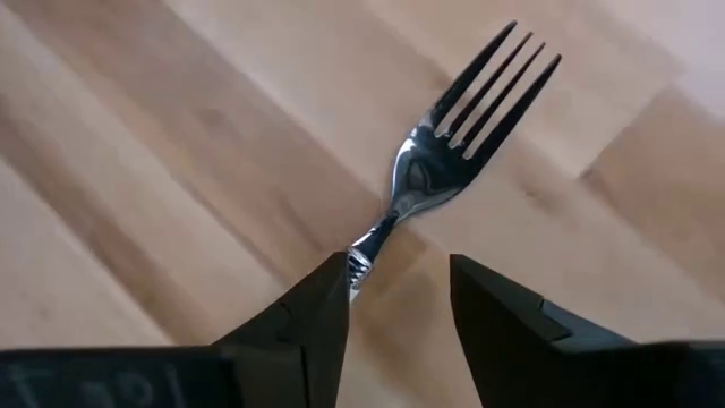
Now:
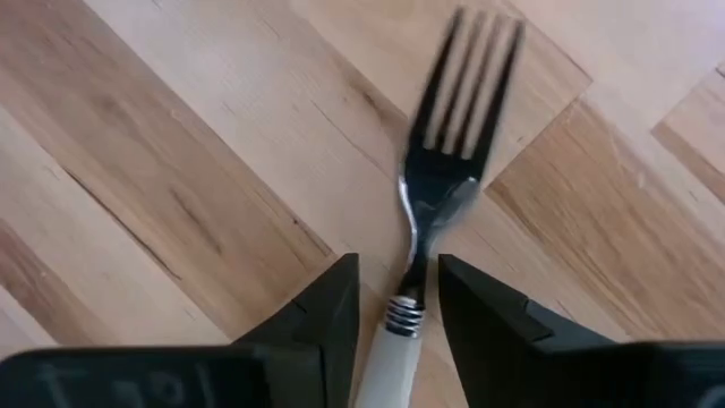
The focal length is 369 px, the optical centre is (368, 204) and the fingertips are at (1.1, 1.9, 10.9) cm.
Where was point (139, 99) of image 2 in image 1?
[242, 108]
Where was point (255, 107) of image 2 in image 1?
[342, 102]
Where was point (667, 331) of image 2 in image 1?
out of view
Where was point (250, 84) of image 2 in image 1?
[337, 81]
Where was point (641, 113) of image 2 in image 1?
out of view
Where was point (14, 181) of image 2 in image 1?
[128, 191]
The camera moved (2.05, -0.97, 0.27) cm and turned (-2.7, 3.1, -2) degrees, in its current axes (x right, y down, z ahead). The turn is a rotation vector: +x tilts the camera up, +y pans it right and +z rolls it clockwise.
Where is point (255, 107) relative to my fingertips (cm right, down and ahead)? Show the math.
Same point in image 1: (342, 102)
Lens distortion: small
Without the rotation = (342, 102) rotated by (2.7, -3.1, 2) degrees = (325, 81)
Shift in x = 325 - 255 = 70 px
Pixels from centre = 325 - 368 = -43 px
Depth = (focal length * move right - pixels from centre * move ahead) / shift = (369 * 2.05 - (-43) * 0.27) / 70 = (756.45 - (-11.61)) / 70 = 768.06 / 70 = 11.0 cm
Right of the camera = (x - centre x) * depth / focal length = (255 - 368) * 11.0 / 369 = -3.4 cm
Down from the camera = (y - centre y) * depth / focal length = (107 - 204) * 11.0 / 369 = -2.9 cm
Offset = (right, down, depth) - fingertips = (-3.4, -2.9, 11.0) - (1.1, 1.9, 10.9) = (-4.5, -4.8, 0.1) cm
Between the fingers? no
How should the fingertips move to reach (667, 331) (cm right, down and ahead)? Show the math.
Same point in image 1: out of view, so can't triangulate
Depth ~ 10.5 cm
Right of the camera = (x - centre x) * depth / focal length = (667 - 368) * 10.5 / 369 = 8.5 cm
Down from the camera = (y - centre y) * depth / focal length = (331 - 204) * 10.5 / 369 = 3.6 cm
Offset = (right, down, depth) - fingertips = (8.5, 3.6, 10.5) - (1.1, 1.9, 10.9) = (7.4, 1.7, -0.4) cm
Between the fingers? no
